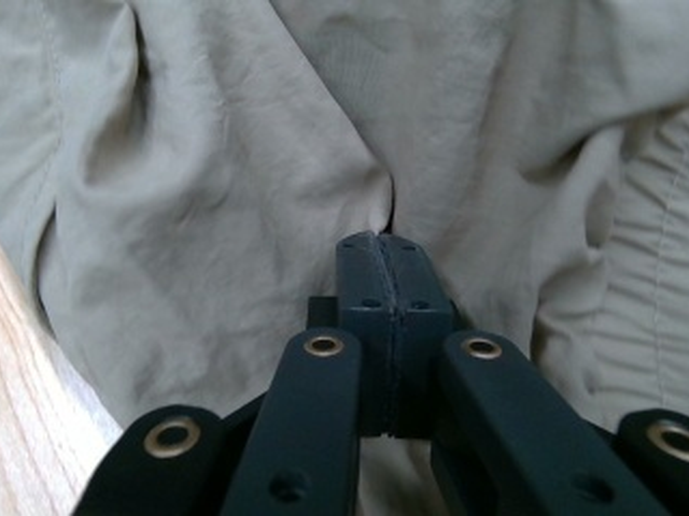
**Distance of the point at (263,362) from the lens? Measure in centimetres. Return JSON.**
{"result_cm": 10.6}

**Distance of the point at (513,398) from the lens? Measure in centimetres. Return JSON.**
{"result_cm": 6.3}

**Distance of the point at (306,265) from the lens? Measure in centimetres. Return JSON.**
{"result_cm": 12.1}

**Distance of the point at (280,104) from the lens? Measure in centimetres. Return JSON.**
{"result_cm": 12.5}

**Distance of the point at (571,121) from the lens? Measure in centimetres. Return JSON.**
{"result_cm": 13.4}

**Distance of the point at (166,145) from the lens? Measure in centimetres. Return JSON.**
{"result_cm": 12.3}

